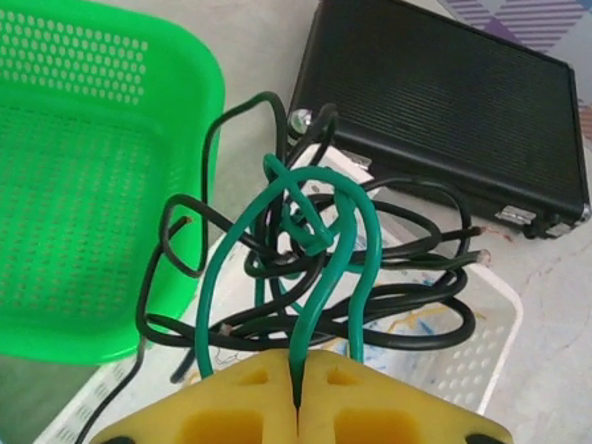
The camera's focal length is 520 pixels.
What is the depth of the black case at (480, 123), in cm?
51.3
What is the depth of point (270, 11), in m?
0.588
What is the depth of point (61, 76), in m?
0.443
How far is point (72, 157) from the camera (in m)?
0.440
